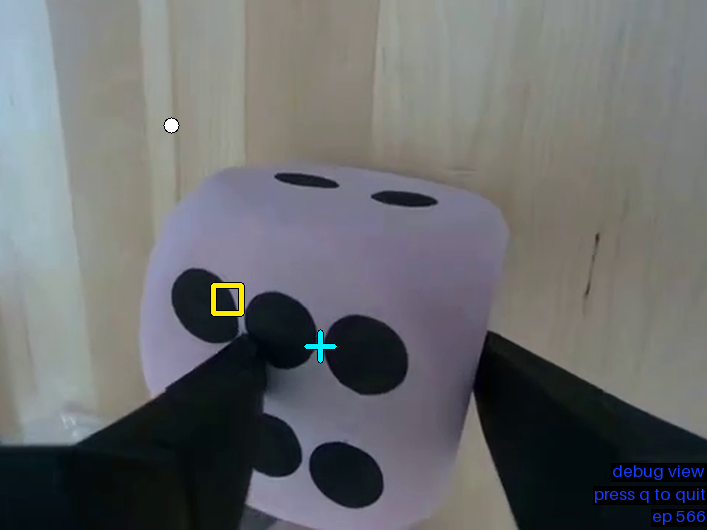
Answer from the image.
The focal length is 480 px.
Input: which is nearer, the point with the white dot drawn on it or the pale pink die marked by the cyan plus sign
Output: the pale pink die marked by the cyan plus sign
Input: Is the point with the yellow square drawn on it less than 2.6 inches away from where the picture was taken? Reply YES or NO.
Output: NO
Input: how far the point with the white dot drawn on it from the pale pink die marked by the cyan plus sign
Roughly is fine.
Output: 3 inches
